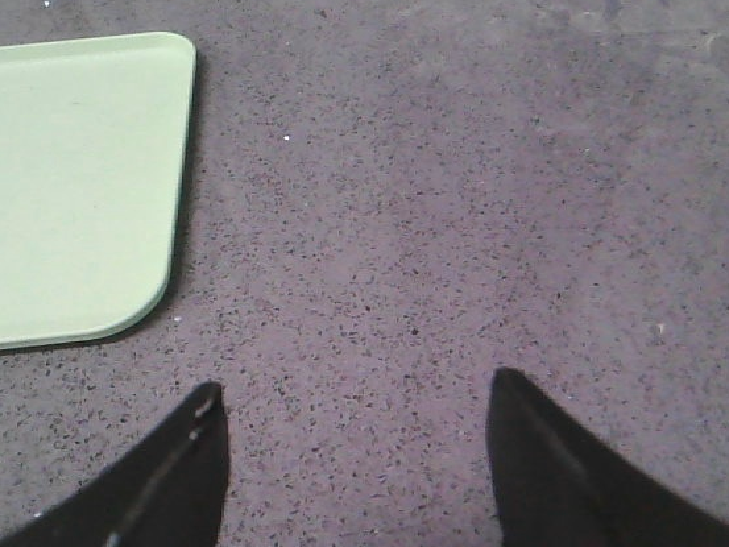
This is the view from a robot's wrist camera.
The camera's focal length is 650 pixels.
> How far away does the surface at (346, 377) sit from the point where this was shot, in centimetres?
29.8 cm
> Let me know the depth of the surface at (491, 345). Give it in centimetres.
30.6 cm
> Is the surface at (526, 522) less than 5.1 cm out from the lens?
no
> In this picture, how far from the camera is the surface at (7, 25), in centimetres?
51.4 cm
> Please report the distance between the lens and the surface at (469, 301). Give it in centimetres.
32.2 cm
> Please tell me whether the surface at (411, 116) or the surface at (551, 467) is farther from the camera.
the surface at (411, 116)
